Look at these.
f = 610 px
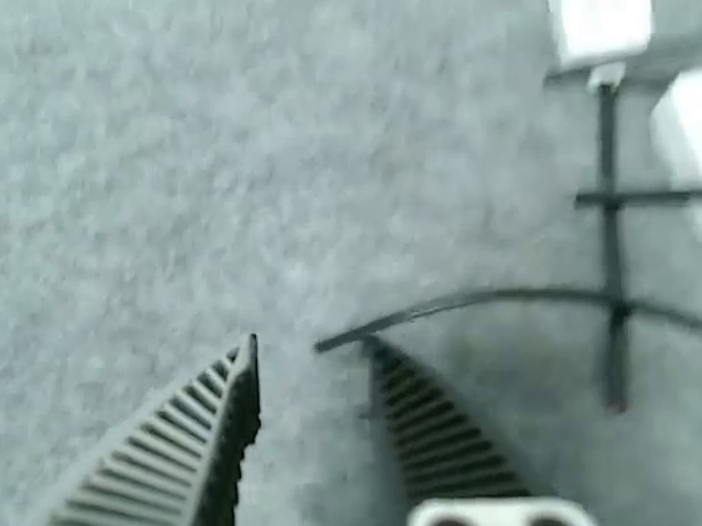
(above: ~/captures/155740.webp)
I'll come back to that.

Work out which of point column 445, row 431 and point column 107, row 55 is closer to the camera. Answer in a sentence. Point column 445, row 431 is nearer.
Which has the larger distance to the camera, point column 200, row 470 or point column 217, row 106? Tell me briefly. Point column 217, row 106, by depth.
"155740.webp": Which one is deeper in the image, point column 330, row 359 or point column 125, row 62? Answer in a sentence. That would be point column 125, row 62.
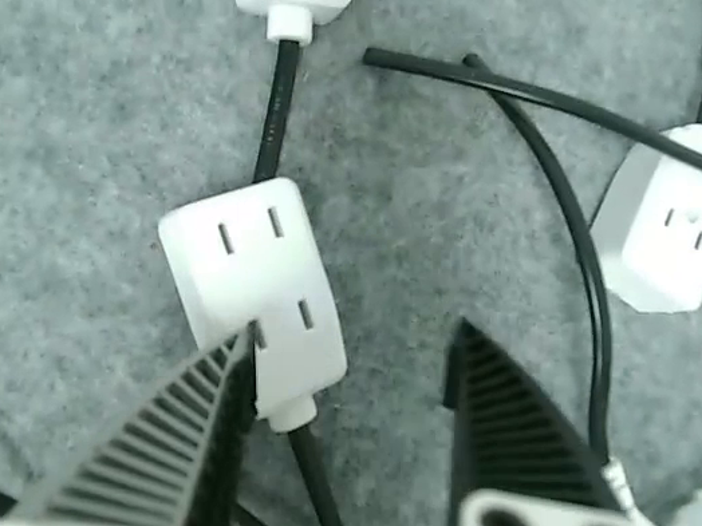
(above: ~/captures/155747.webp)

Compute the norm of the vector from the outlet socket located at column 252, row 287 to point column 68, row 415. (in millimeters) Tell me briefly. Straight line: 56 mm.
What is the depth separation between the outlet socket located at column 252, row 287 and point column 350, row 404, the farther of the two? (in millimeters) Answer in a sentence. That's about 31 mm.
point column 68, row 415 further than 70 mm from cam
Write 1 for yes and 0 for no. 1
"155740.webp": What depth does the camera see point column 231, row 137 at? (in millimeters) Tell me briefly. Estimated at 194 mm.
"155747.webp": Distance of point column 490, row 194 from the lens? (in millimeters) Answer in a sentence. The camera is 181 mm from point column 490, row 194.
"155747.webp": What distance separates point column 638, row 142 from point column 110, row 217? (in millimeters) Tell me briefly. About 157 mm.
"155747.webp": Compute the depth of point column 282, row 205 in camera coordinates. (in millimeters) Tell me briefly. Around 145 mm.
